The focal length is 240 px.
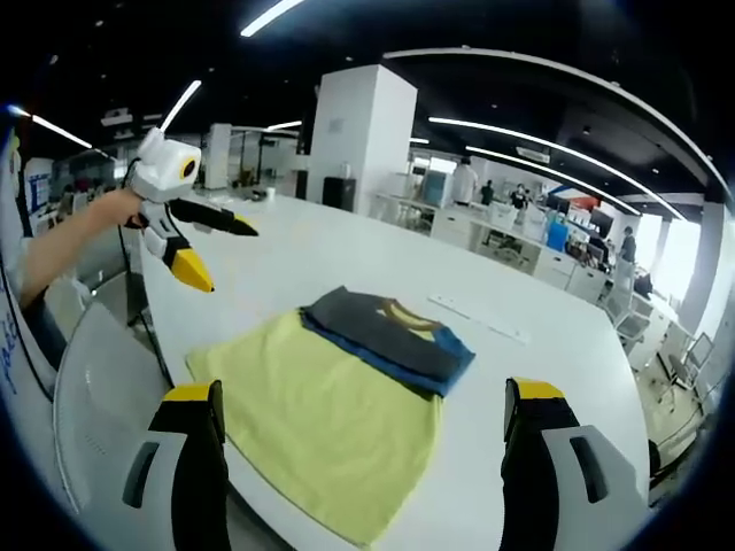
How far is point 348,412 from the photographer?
0.955 ft

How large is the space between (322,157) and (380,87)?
129.0cm

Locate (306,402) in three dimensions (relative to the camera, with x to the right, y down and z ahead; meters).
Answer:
(-0.078, 0.171, 0.296)

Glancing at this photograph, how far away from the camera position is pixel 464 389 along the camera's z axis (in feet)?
1.136

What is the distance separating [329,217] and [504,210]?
1.756m

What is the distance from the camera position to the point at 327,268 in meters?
0.701

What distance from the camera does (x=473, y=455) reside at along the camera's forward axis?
23.4 centimetres

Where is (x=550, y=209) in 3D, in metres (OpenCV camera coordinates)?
(4.191, -1.512, 4.099)

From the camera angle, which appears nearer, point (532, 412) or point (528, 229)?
point (532, 412)

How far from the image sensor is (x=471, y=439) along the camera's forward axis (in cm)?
25.9

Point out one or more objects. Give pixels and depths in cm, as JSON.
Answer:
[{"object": "garment", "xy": [388, 333], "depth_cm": 45.9}, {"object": "white pillar", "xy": [358, 138], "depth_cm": 268.9}, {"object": "sheet", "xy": [316, 419], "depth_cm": 27.4}, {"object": "thin strip", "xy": [477, 318], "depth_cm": 55.6}]

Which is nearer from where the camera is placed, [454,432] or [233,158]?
[454,432]

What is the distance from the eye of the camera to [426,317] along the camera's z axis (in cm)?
53.6

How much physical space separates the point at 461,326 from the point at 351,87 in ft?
10.790

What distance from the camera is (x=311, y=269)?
0.680 meters

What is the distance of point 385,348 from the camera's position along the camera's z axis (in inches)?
16.36

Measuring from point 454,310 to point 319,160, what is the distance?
3214mm

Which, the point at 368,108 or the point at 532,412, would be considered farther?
the point at 368,108
